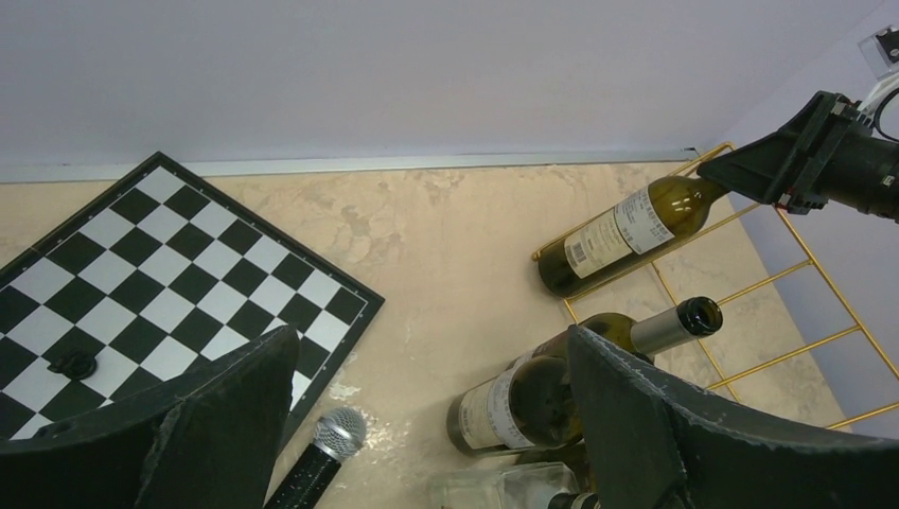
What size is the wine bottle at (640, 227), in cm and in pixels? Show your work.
True size ≈ 24.2 cm
Edges: (545, 285), (714, 183)
Size in the image = √((714 − 545)² + (285 − 183)²) = 197 px
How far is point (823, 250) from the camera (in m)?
0.744
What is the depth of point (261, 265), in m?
0.506
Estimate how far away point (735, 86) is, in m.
0.742
